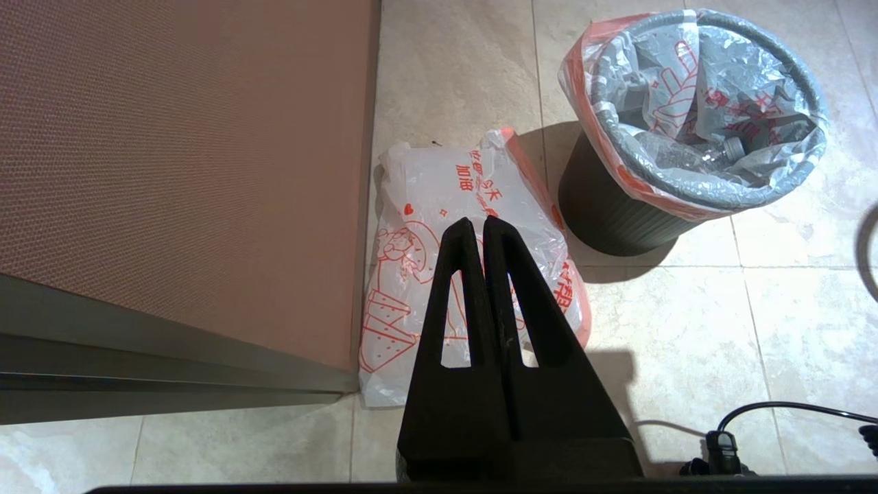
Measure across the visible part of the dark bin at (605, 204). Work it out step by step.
Physical size ≈ 17.6 cm
Endpoints: (563, 172), (659, 246)
Size in the image = √((659 - 563)² + (246 - 172)²) = 121 px
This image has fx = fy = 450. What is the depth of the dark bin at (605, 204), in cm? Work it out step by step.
Depth = focal length · physical size / size in the image = 450 · 17.6 / 121 = 65.5 cm
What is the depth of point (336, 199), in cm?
55.6
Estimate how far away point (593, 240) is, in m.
0.705
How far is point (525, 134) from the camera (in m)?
0.813
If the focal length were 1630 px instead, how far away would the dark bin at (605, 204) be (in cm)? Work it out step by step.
Depth = focal length · physical size / size in the image = 1630 · 17.6 / 121 = 237.1 cm
